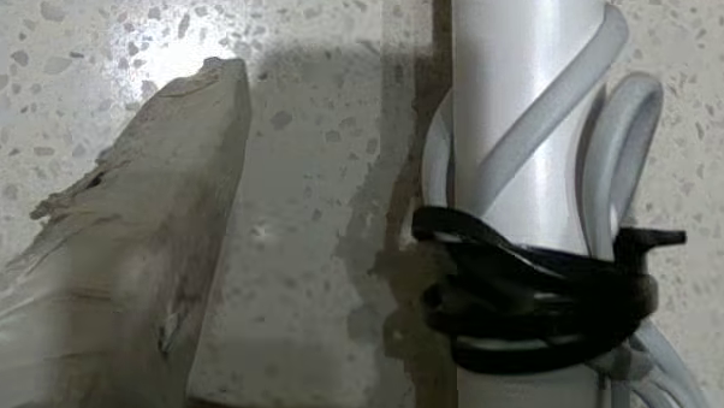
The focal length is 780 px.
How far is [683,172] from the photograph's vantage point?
221 millimetres

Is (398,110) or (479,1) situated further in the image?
(398,110)

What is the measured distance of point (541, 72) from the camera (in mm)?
158

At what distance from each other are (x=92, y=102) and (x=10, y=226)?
0.035 metres

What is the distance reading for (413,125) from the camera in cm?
20.9

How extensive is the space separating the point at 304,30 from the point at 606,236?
0.310 feet

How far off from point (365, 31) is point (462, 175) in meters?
0.057

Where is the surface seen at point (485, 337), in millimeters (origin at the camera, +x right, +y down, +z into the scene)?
(26, 27, 163)

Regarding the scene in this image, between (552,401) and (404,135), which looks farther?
(404,135)

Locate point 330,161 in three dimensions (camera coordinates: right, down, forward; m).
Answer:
(-0.008, -0.011, 0.208)

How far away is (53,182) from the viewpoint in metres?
0.200

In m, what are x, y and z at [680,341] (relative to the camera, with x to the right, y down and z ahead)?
(0.095, 0.041, 0.225)

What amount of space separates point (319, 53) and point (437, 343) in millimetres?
85

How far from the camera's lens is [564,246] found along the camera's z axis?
0.160 meters

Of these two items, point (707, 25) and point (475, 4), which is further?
point (707, 25)

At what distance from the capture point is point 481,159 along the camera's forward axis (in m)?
0.164

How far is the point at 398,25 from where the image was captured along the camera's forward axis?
20.6cm

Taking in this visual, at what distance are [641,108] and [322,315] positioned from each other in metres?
0.100

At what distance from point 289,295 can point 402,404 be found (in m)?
0.044

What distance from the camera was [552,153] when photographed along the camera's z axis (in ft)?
0.522

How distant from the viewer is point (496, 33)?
0.526 ft
